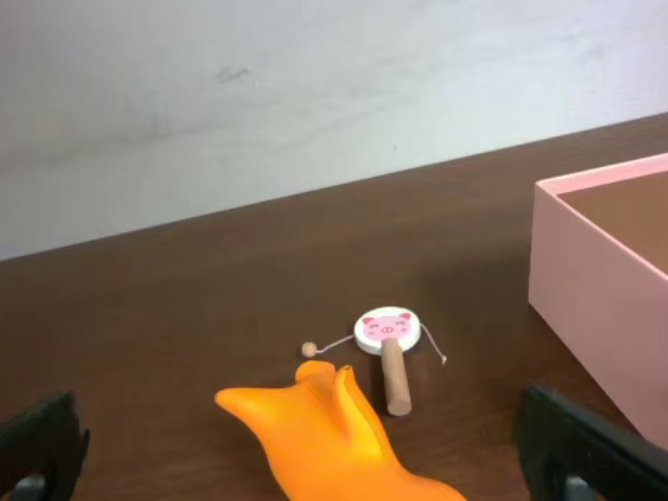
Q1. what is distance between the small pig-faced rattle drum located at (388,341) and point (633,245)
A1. 7.6 in

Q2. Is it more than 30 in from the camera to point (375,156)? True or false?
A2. False

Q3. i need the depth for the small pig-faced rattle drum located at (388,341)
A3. 13.3 in

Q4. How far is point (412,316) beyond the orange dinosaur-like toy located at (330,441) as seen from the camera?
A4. 5.7 in

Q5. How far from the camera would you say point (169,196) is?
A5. 24.1 in

